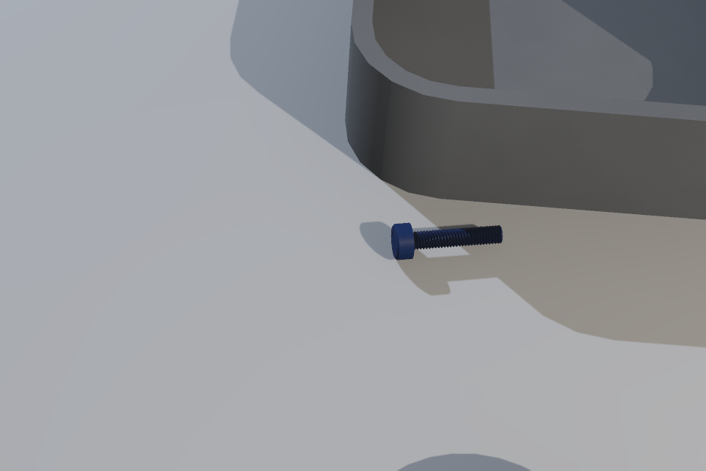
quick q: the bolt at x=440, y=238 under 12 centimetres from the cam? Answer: No
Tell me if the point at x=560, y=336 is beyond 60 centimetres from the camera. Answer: No
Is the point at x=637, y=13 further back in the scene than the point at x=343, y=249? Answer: Yes
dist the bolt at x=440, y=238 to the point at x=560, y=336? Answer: 4.7 centimetres
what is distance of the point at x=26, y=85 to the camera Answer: 32.2 centimetres
